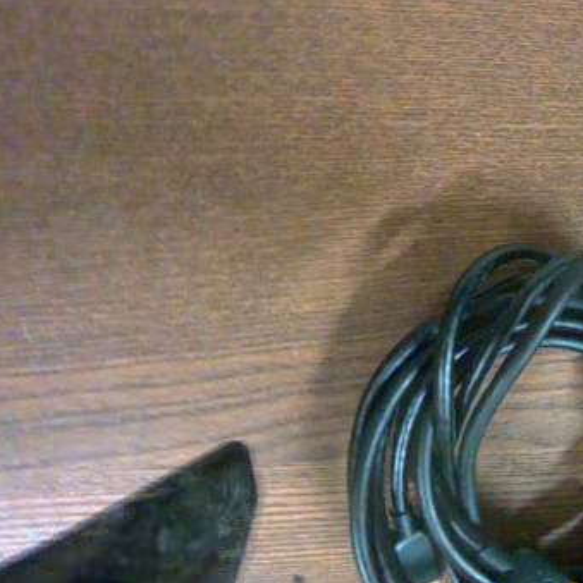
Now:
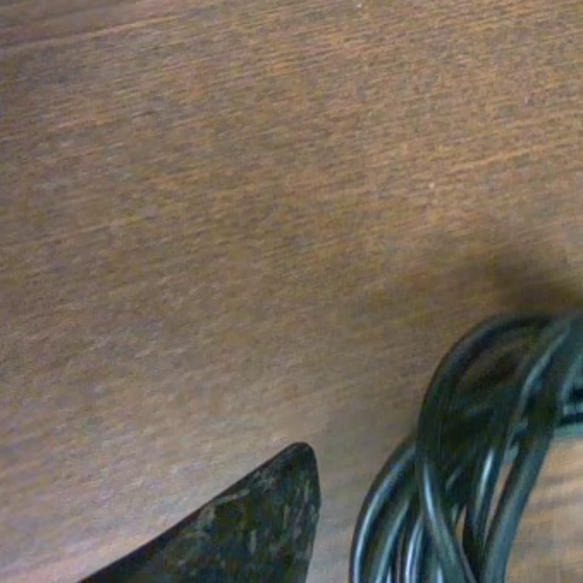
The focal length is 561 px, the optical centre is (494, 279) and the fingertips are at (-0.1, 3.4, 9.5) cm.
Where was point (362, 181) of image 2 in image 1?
[422, 117]
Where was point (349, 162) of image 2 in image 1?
[415, 99]
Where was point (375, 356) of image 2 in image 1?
[403, 260]
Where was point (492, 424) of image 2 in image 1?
[497, 322]
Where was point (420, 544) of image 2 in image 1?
[419, 404]
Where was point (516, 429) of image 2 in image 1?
[515, 329]
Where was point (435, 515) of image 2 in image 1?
[443, 378]
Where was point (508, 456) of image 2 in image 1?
[504, 349]
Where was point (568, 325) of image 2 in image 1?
[569, 261]
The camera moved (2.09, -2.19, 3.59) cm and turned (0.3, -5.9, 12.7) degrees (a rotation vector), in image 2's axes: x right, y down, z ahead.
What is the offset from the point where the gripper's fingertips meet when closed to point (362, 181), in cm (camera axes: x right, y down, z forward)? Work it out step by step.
Same point in image 1: (422, 117)
Lens distortion: small
Corrected for the turn = (422, 117) rotated by (-0.3, 5.9, -12.7) degrees = (447, 135)
Shift in x = 447 - 362 = 85 px
Pixels from centre = 447 - 494 = -47 px
Depth = (focal length * move right - pixels from centre * move ahead) / shift = (561 * 2.09 - (-47) * 3.59) / 85 = (1172.49 - (-168.73)) / 85 = 1341.22 / 85 = 15.8 cm
Right of the camera = (x - centre x) * depth / focal length = (362 - 494) * 15.8 / 561 = -3.7 cm
Down from the camera = (y - centre y) * depth / focal length = (181 - 279) * 15.8 / 561 = -2.8 cm
Offset = (right, down, depth) - fingertips = (-3.7, -2.8, 15.8) - (-0.1, 3.4, 9.5) = (-3.6, -6.2, 6.3) cm
Between the fingers? no
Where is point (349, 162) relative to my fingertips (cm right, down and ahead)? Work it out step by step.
Same point in image 1: (415, 99)
Lens distortion: small
Corrected for the turn = (415, 99) rotated by (-0.3, 5.9, -12.7) degrees = (436, 120)
Shift in x = 436 - 349 = 87 px
Pixels from centre = 436 - 494 = -58 px
Depth = (focal length * move right - pixels from centre * move ahead) / shift = (561 * 2.09 - (-58) * 3.59) / 87 = (1172.49 - (-208.22)) / 87 = 1380.71 / 87 = 15.9 cm
Right of the camera = (x - centre x) * depth / focal length = (349 - 494) * 15.9 / 561 = -4.1 cm
Down from the camera = (y - centre y) * depth / focal length = (162 - 279) * 15.9 / 561 = -3.3 cm
Offset = (right, down, depth) - fingertips = (-4.1, -3.3, 15.9) - (-0.1, 3.4, 9.5) = (-4.0, -6.7, 6.4) cm
Between the fingers? no
